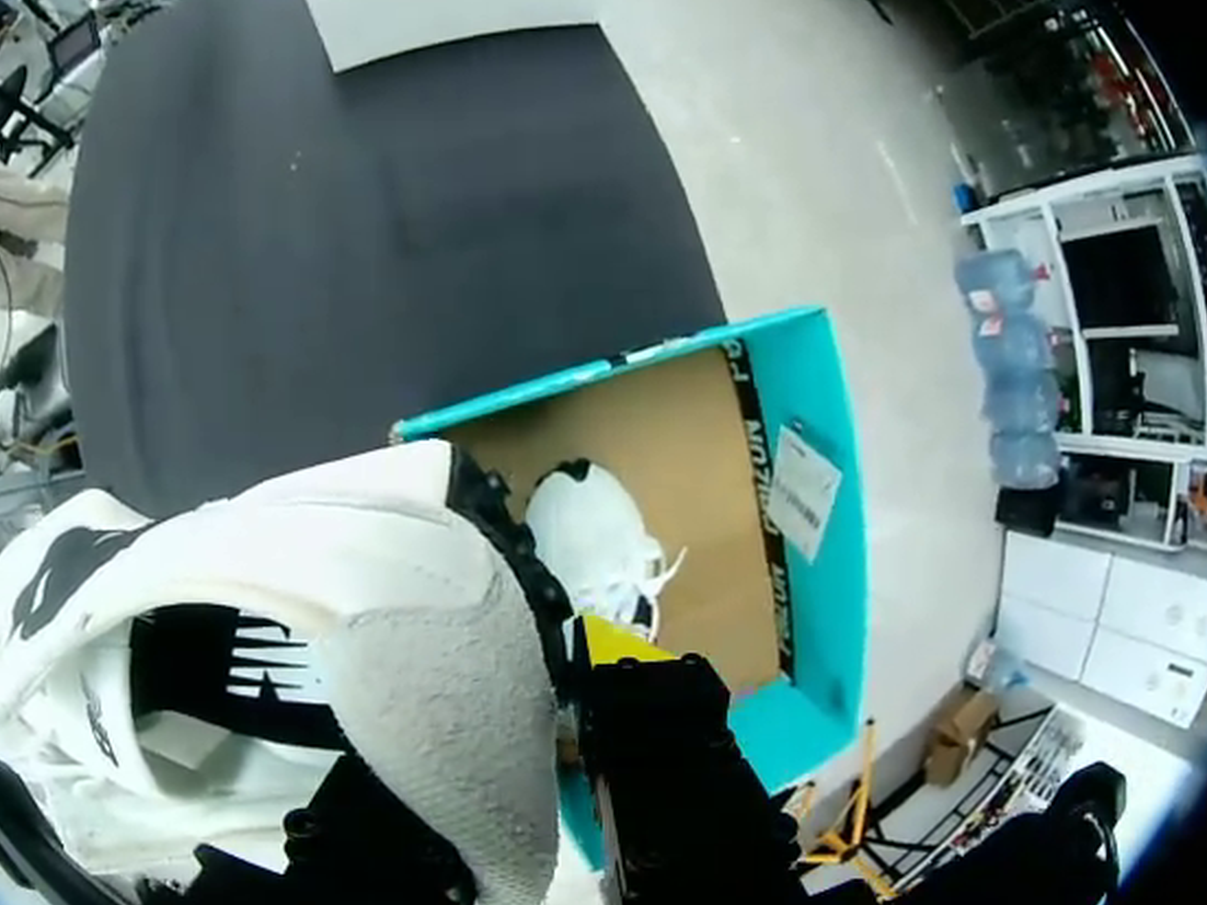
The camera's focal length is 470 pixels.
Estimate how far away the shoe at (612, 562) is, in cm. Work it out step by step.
Real size ≈ 13.2 cm
Opposite edges: (540, 485), (658, 611)
Apparent size = sqrt((658 - 540)^2 + (611 - 485)^2) = 173 px
Distance = focal length * real size / apparent size = 470 * 13.2 / 173 = 35.9 cm
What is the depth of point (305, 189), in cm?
34.6
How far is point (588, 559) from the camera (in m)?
0.33
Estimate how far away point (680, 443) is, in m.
0.41
